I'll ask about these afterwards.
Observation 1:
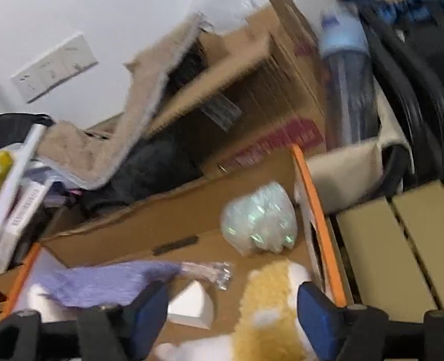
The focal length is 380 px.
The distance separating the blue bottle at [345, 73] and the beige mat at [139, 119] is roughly 10.6 inches.
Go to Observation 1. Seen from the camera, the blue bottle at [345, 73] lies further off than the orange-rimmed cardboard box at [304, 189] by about 5.4 inches.
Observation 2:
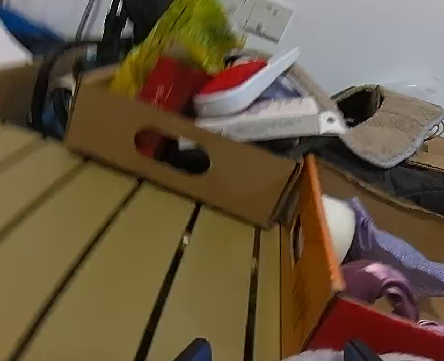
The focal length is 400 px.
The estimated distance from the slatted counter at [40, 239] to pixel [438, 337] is 9.9 inches.
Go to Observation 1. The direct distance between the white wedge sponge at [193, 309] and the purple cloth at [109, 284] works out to 3.4 inches.
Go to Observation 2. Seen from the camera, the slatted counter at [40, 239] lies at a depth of 9.9 inches.
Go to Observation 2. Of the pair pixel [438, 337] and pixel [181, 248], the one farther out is pixel [181, 248].
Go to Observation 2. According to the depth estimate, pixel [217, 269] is 11.3 inches from the camera.
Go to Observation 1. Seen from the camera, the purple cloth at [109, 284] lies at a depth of 13.2 inches.
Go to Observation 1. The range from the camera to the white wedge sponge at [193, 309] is 12.0 inches.
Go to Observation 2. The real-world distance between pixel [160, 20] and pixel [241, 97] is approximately 4.1 inches.
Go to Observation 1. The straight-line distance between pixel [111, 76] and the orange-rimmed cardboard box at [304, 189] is 28.9 inches.
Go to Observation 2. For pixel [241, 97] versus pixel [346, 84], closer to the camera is pixel [241, 97].
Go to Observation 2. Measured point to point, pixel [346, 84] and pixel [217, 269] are 28.6 inches apart.
